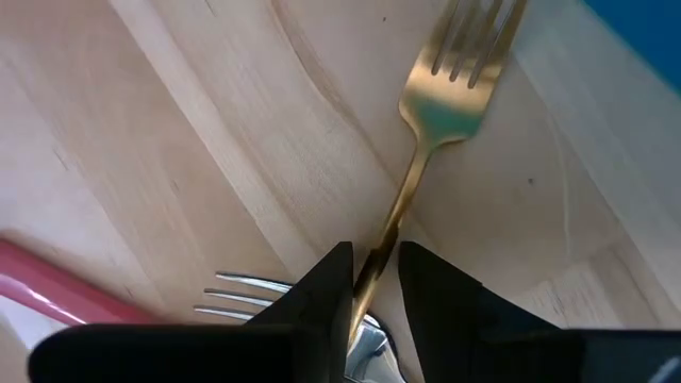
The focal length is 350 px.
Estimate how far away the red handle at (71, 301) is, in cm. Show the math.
Actual span ≈ 1.6 cm
Opposite edges: (61, 322), (82, 279)
Span in pixels = √((82 - 61)² + (322 - 279)²) = 48 px
Distance from the camera = focal length · actual span / span in pixels = 350 · 1.6 / 48 = 11.7 cm
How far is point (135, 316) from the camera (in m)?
0.117
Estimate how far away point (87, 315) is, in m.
0.117
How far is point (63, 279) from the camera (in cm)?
12.0
